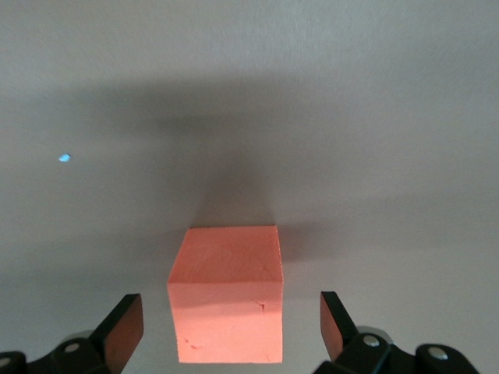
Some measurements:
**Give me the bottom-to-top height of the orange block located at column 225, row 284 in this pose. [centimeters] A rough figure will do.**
6

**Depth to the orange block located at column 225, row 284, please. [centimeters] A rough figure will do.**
16

